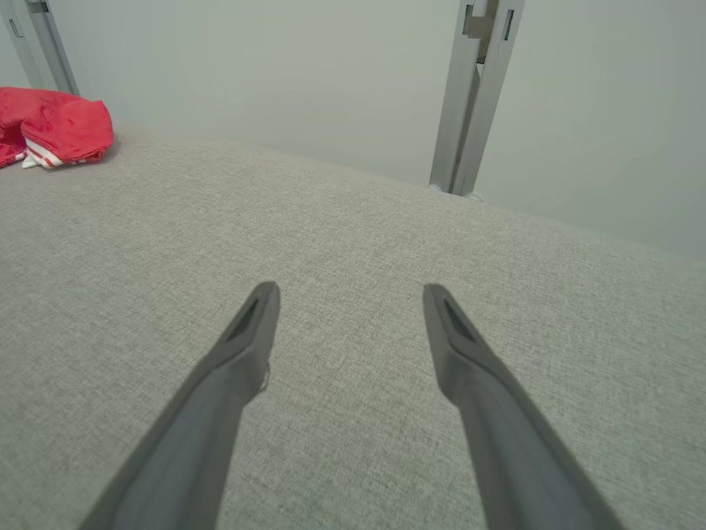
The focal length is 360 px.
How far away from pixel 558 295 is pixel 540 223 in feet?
0.358

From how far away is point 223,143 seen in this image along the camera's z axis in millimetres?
427

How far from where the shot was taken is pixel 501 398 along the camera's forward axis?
0.071 meters

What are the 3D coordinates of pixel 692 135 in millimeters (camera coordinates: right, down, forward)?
(428, -164, 456)

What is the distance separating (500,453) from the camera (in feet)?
0.210

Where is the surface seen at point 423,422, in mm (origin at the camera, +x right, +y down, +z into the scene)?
(30, 66, 154)

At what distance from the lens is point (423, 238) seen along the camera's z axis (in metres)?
0.264

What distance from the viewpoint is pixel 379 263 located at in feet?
0.776

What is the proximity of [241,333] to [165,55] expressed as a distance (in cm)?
88.4

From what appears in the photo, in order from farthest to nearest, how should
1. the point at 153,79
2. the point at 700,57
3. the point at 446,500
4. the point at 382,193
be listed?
the point at 153,79 > the point at 700,57 > the point at 382,193 > the point at 446,500

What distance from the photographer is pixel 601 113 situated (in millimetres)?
487

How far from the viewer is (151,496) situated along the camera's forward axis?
0.052 m

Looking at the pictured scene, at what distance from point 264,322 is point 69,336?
15.7cm

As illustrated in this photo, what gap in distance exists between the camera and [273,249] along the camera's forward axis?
24.3cm

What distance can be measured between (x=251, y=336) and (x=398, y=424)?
96 mm

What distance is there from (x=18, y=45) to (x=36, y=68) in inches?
2.27

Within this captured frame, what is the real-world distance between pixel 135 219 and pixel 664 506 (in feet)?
1.095

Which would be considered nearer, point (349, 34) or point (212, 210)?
point (212, 210)

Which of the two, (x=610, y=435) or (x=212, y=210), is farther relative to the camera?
(x=212, y=210)

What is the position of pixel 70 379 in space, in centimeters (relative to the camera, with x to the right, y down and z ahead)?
(-13.3, 5.4, 16.4)

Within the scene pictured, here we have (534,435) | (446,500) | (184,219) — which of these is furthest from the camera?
(184,219)

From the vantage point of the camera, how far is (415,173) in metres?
0.651

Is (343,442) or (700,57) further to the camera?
(700,57)
